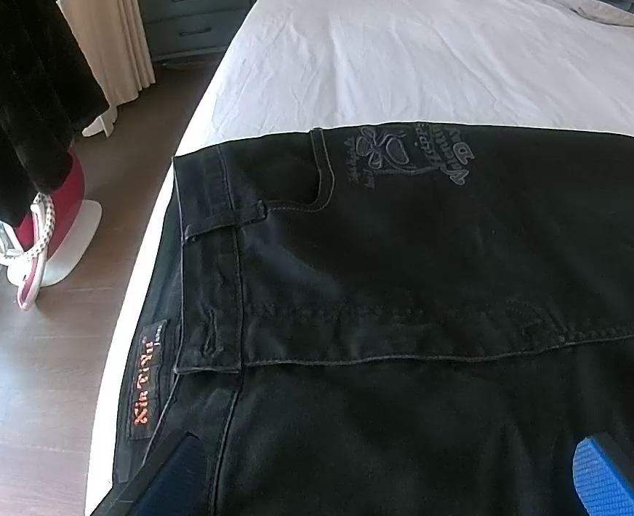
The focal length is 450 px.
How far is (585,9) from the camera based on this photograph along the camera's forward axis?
692 millimetres

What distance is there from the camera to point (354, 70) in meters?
0.461

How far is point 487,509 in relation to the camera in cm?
15.4

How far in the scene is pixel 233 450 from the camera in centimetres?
18.0

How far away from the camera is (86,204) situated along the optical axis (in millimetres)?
1159

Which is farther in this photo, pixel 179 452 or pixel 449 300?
pixel 449 300

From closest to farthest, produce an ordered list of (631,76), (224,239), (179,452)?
(179,452)
(224,239)
(631,76)

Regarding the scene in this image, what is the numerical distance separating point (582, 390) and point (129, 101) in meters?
1.682

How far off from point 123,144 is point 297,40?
1.042m

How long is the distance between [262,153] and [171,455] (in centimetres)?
26.4

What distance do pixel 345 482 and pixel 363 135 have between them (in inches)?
10.13

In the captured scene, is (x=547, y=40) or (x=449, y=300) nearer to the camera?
(x=449, y=300)

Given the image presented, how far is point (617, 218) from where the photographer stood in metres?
0.271

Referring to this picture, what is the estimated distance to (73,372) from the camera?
86.3cm

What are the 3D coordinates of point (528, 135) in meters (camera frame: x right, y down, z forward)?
(0.179, -0.112, 0.346)

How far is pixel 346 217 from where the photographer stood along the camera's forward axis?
0.279m

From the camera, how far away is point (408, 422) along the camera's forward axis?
183mm

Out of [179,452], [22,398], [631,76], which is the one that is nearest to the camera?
[179,452]

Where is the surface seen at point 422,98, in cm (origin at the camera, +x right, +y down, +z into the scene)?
(9.8, -15.8, 40.9)

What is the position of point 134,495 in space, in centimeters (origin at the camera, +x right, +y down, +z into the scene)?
(-3.9, 4.6, 7.5)

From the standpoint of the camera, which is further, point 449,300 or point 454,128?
point 454,128

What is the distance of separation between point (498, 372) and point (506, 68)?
0.419 meters

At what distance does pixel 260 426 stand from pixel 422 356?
8.3cm
